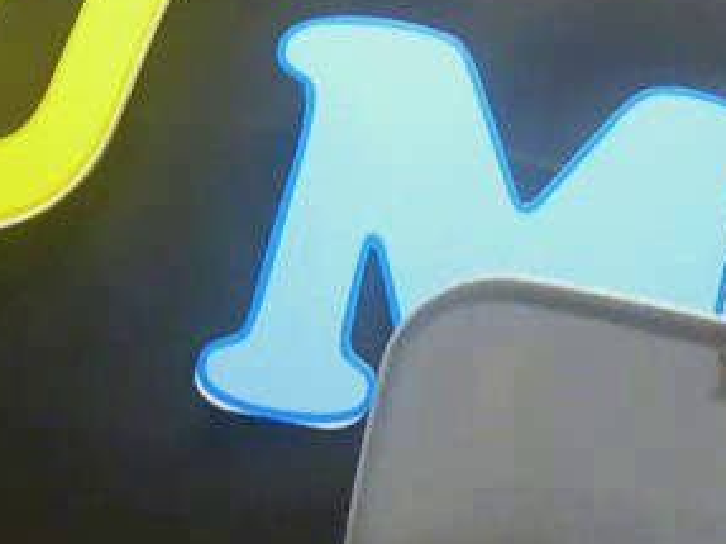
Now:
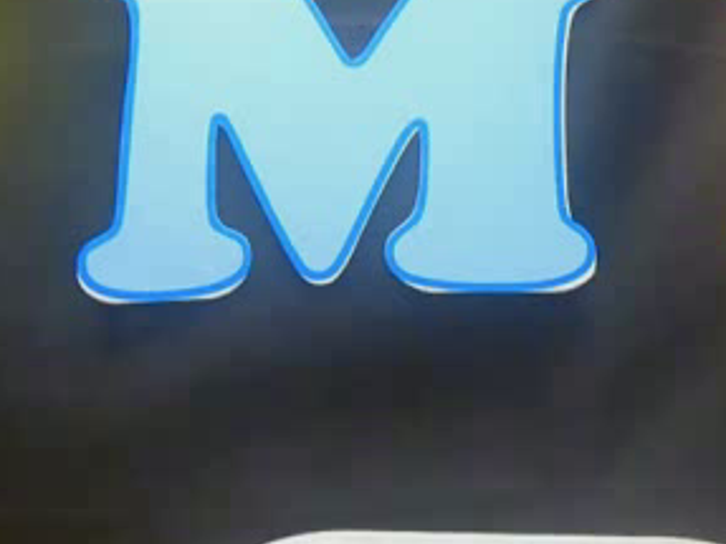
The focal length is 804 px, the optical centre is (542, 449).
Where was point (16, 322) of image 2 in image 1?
[122, 397]
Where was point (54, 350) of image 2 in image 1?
[154, 435]
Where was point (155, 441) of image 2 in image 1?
out of view
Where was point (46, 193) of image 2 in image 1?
[182, 273]
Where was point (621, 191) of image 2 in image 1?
out of view
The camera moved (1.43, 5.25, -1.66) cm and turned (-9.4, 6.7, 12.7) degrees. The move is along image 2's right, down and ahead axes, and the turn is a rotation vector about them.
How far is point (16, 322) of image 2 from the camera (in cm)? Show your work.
In image 1: (122, 397)
Lens distortion: too large to triangulate
Depth ≈ 45.3 cm
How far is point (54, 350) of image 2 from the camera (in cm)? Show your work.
In image 1: (154, 435)
Lens distortion: too large to triangulate
Depth ≈ 46.8 cm
